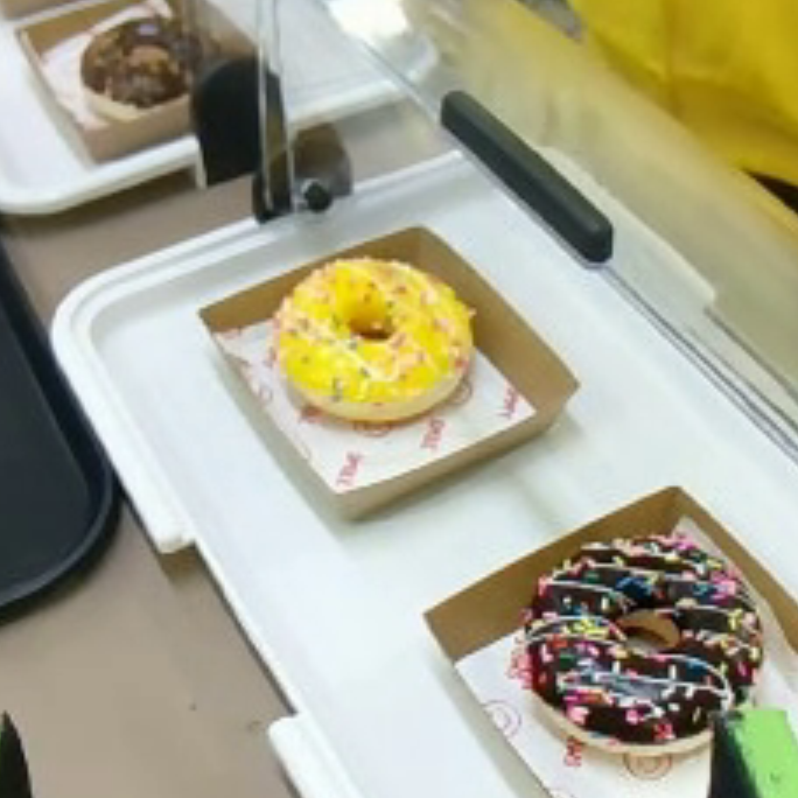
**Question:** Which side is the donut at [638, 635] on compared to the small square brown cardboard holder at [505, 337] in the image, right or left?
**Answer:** right

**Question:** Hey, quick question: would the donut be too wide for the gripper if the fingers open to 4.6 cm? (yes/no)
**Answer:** yes

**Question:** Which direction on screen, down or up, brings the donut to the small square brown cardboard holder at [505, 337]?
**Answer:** up

